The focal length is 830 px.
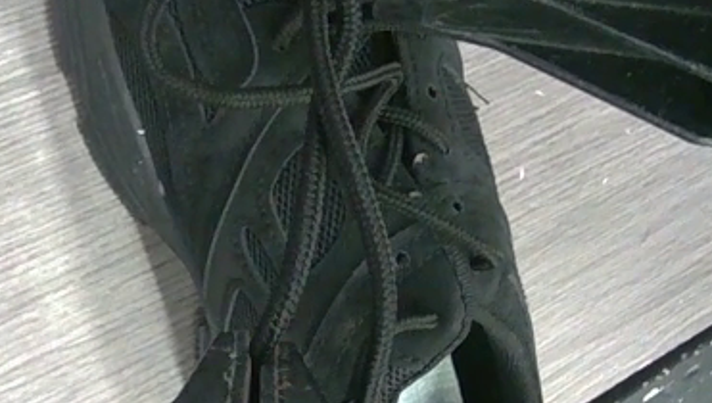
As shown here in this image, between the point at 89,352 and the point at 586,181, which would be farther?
the point at 586,181

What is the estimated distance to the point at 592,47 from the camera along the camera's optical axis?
17.0cm

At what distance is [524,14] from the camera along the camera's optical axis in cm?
16.6

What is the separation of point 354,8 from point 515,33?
1.53 inches

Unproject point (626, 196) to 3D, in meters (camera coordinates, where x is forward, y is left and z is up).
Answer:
(0.391, -0.121, 0.002)

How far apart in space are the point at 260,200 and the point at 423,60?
55 millimetres

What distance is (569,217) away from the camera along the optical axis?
14.75 inches

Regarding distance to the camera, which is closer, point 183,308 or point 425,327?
point 425,327

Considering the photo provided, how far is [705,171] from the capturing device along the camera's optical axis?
1.369 feet

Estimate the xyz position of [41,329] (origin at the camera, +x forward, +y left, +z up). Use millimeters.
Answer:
(257, 102, -41)

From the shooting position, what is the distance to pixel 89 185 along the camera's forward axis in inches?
10.10

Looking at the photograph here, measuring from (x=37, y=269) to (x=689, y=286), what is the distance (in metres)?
0.32

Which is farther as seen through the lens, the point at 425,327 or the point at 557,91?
the point at 557,91

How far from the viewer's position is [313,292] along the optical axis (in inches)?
8.27

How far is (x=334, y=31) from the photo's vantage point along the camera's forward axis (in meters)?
0.20

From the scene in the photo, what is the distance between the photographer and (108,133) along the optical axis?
235 mm

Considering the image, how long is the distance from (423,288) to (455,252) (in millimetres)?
13
